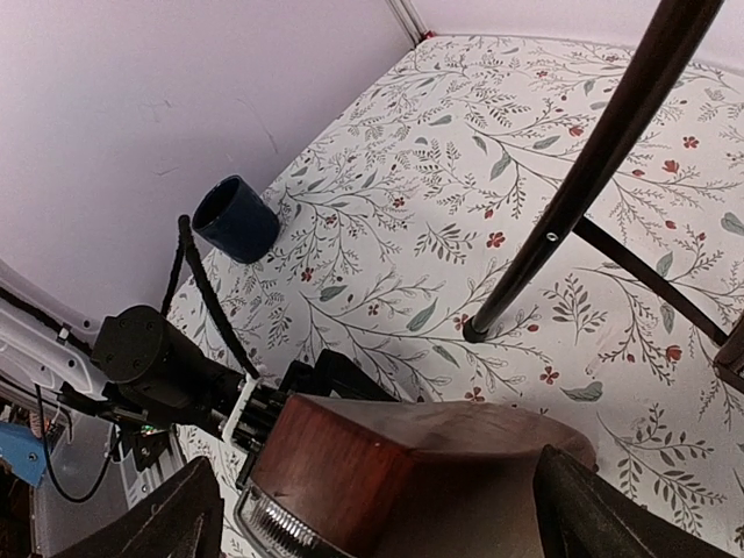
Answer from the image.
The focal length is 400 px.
Prompt: To reach the dark blue mug from the image centre, should the gripper move away from or towards the image's right edge?
(1) away from (2) towards
Response: 1

Prompt: To push the dark blue mug toward the gripper, which side of it should your hand go on, left or right, as seen from the camera?
(1) left (2) right
Response: 1

